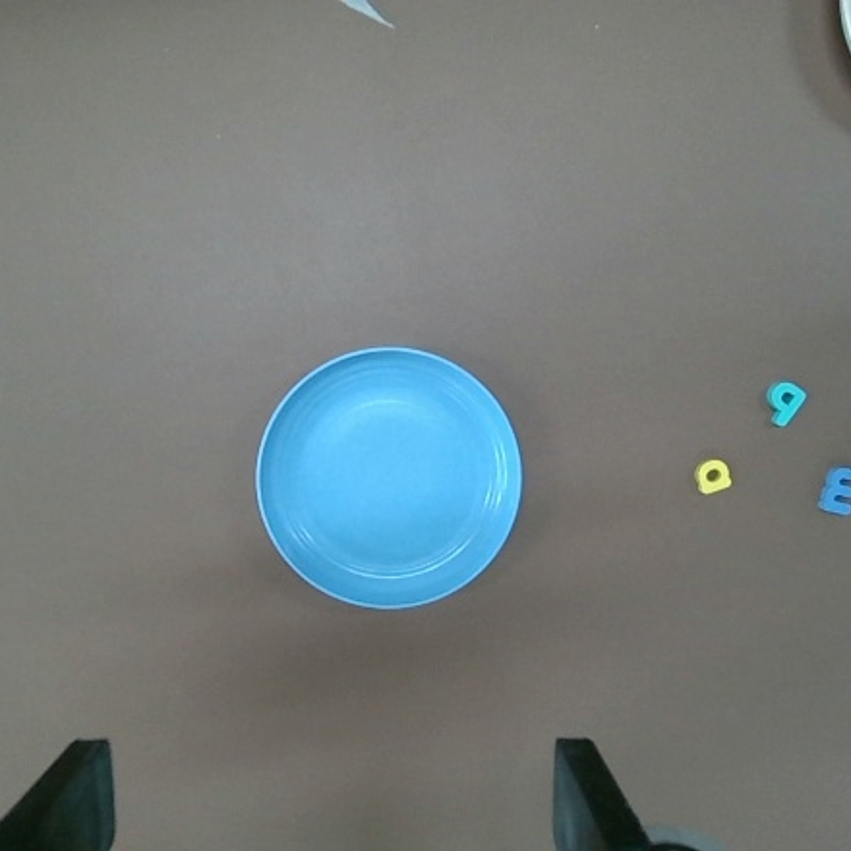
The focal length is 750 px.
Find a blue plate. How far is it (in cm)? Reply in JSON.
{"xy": [389, 478], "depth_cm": 57.5}
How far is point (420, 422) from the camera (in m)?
0.569
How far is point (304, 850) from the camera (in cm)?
62.3
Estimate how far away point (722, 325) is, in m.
0.573
